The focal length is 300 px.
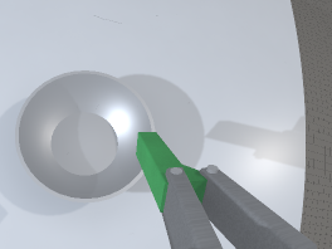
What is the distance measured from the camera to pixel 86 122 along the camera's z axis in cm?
25.9

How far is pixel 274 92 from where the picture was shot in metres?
0.34

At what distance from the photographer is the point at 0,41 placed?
0.875 feet

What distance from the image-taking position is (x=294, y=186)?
0.30 metres

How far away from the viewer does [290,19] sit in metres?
0.40

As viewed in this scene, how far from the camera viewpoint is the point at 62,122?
25.2 cm
